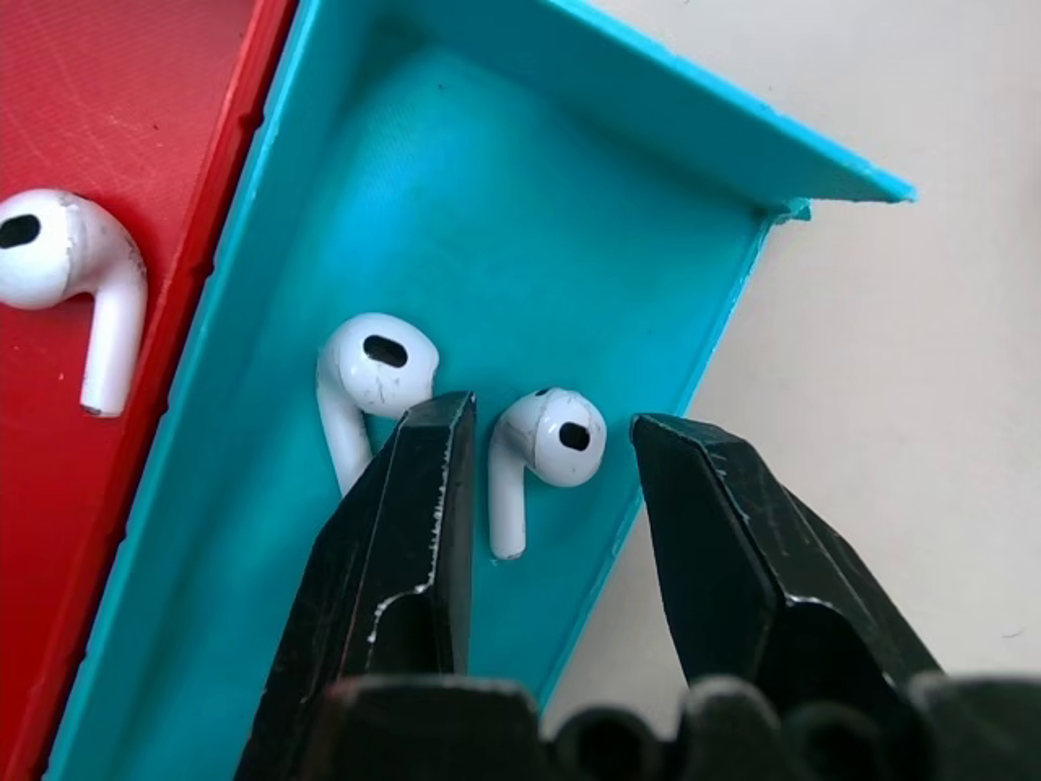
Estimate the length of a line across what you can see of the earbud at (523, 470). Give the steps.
Actual size: about 2.4 cm
Opposite edges: (489, 508), (588, 400)
Size in pixels = sqrt((588 - 489)^2 + (508 - 400)^2) = 147 px
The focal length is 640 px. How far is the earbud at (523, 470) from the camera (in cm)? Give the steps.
Distance from the camera = focal length * actual size / size in pixels = 640 * 2.4 / 147 = 10.4 cm
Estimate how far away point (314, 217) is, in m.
0.10
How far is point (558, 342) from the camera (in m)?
0.11
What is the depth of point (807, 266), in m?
0.11
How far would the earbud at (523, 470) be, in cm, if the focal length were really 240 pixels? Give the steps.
Distance from the camera = focal length * actual size / size in pixels = 240 * 2.4 / 147 = 3.9 cm
